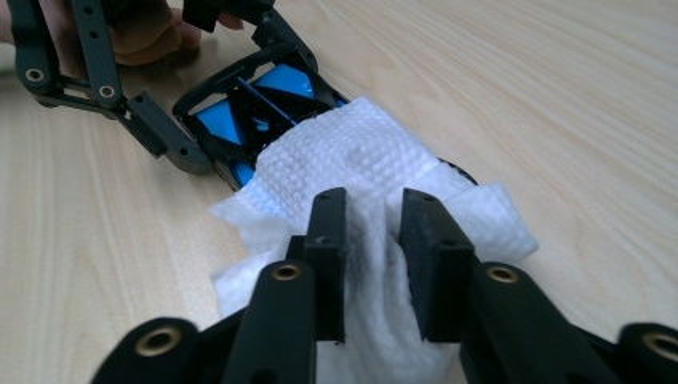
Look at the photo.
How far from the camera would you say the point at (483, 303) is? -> 6.2 centimetres
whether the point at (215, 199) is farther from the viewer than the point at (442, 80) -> no
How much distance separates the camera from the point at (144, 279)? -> 14.3 centimetres
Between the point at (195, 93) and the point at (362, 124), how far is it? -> 8.2 centimetres
